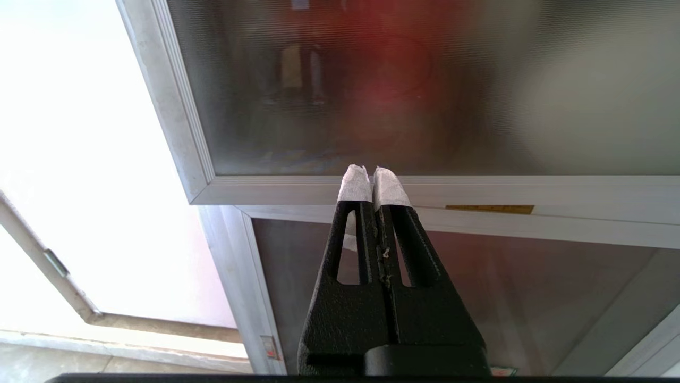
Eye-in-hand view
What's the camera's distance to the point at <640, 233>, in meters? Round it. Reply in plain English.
From where the picture was taken, the point at <640, 233> is about 0.35 meters away.
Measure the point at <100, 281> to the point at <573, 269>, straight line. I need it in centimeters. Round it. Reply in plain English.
The real-world distance between the point at <100, 281> and the point at <573, 269> is approximately 113 centimeters.
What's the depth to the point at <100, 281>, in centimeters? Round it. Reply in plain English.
From the viewpoint of this photo, the point at <100, 281> is 97 centimeters away.
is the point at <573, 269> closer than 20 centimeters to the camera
No.
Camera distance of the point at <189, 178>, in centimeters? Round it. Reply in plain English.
In camera coordinates, the point at <189, 178> has a depth of 39 centimeters.
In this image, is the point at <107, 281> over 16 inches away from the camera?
Yes.
